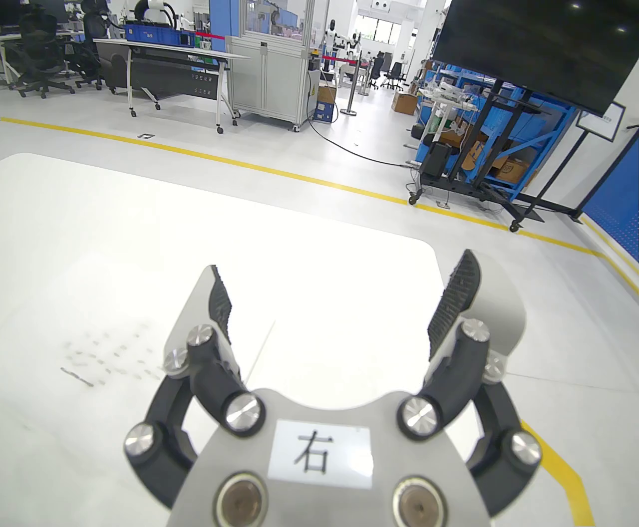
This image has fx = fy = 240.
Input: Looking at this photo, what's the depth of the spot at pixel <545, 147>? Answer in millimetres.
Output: 2161mm
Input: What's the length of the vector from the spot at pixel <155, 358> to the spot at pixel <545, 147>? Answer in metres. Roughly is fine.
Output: 3.17m
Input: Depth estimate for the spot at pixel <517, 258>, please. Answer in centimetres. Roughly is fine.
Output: 176cm
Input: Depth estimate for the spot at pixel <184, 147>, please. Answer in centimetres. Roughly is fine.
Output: 227cm
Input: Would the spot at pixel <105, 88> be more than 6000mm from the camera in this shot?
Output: No
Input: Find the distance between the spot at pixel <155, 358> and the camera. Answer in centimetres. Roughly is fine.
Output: 26cm
